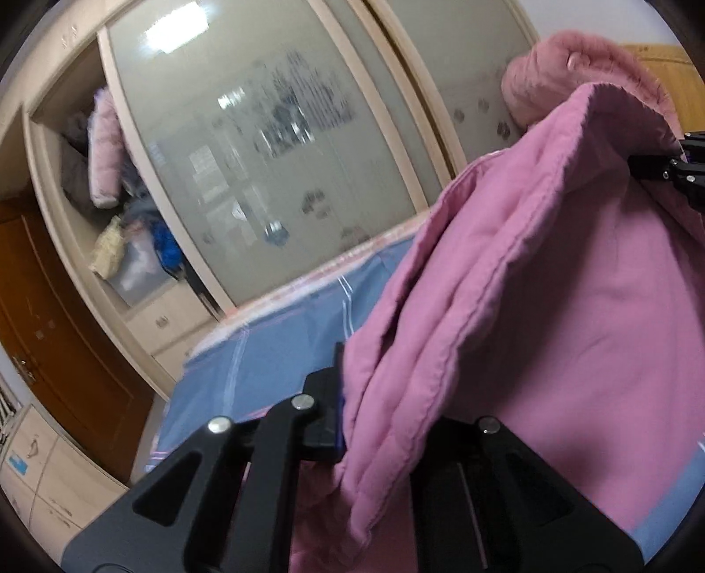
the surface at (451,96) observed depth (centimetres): 80.2
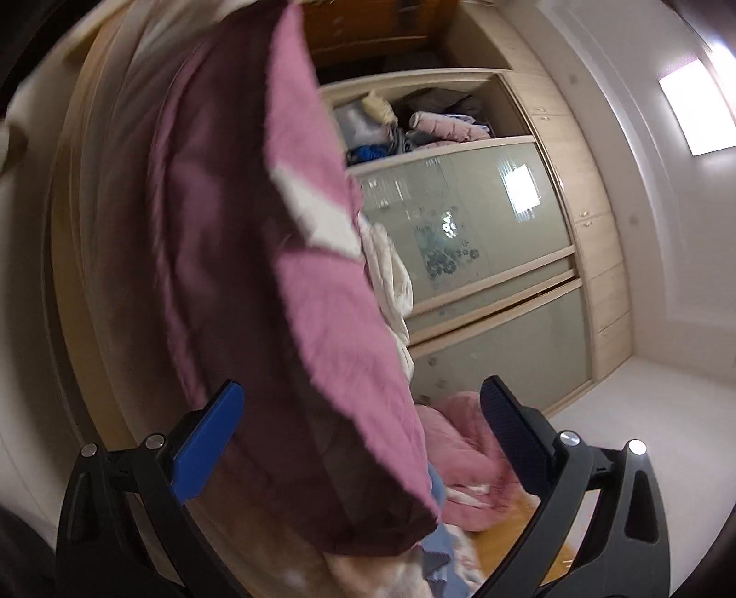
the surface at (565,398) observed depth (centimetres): 152.4
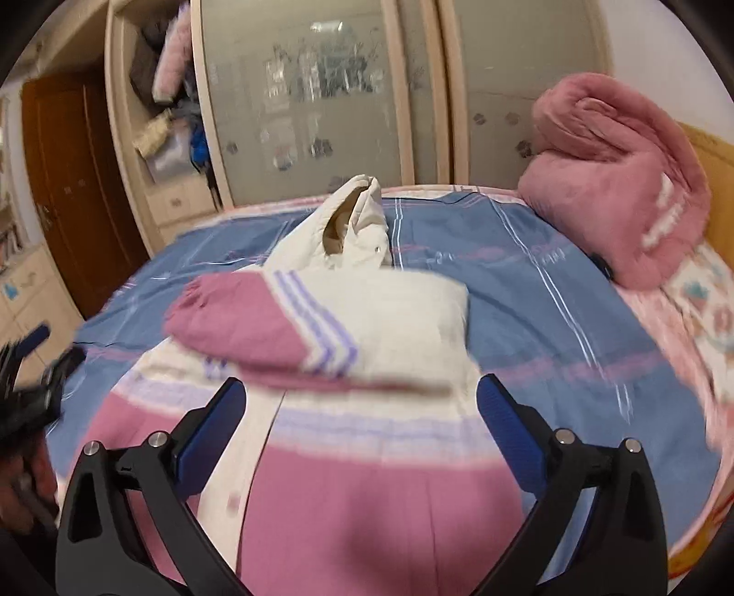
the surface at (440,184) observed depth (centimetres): 107.0
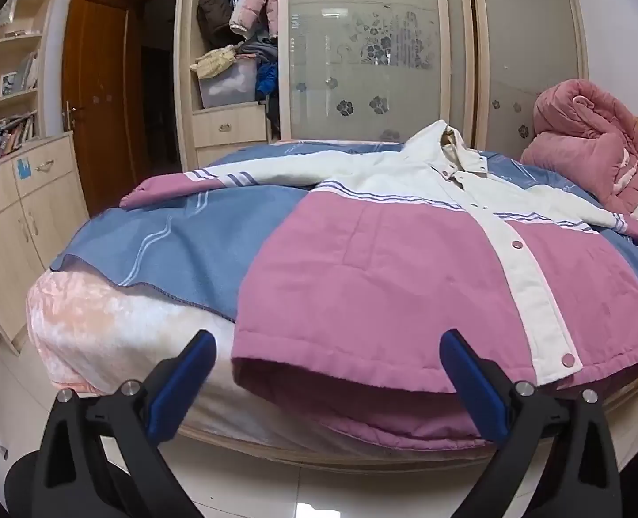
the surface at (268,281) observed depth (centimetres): 20.3
